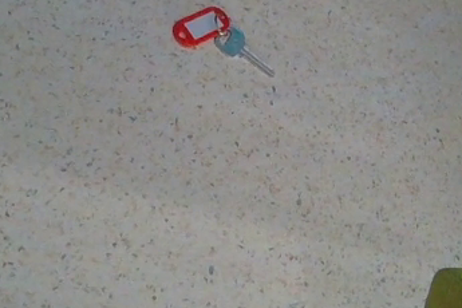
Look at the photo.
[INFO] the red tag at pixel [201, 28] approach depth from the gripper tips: 0.292 metres.
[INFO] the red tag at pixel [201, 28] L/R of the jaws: Right.
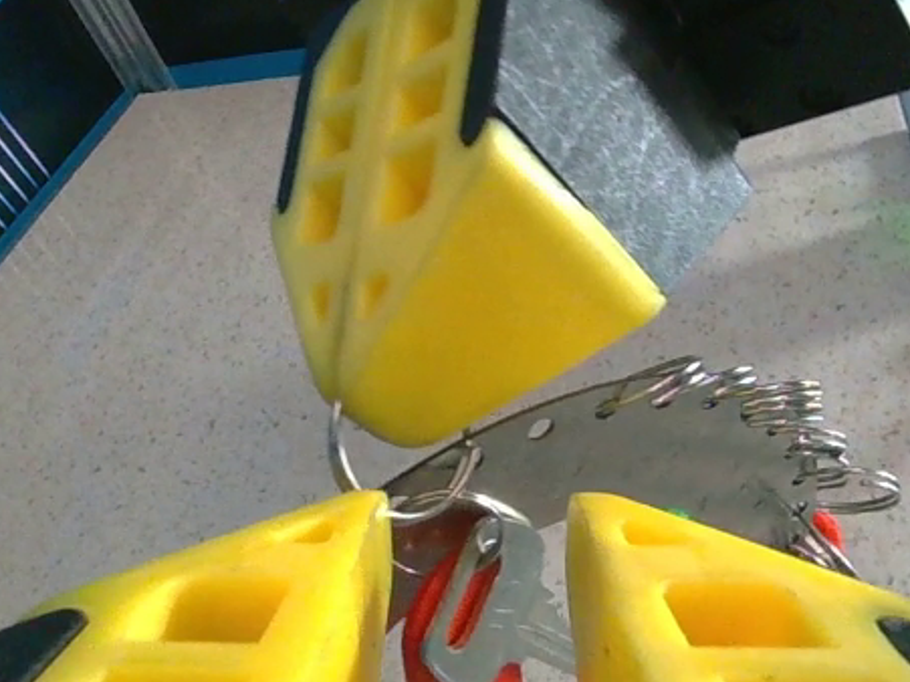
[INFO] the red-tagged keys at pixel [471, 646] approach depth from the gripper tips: 0.009 metres.
